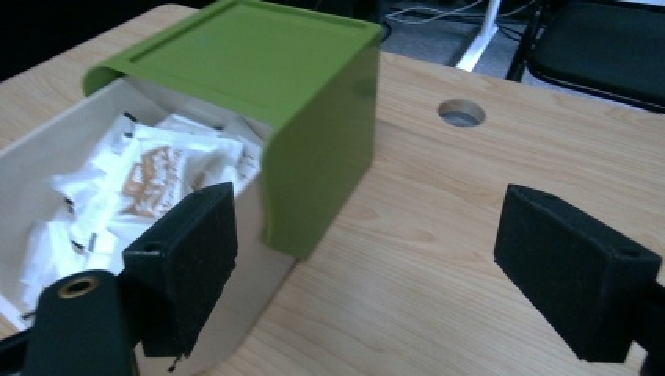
Compared with the surface at (x=167, y=298), is the white drawer box located at (x=47, y=144) closer to the camera?

No

what is distance of the surface at (x=537, y=137) to the camera
Report lengths in cm.

~33.4 cm

The surface at (x=167, y=298) is how far from the white drawer box located at (x=47, y=144)? Report lengths in cm.

~19.5 cm

how much further back is the surface at (x=35, y=38) compared to the surface at (x=79, y=159)
Report lengths in cm.

~52.6 cm

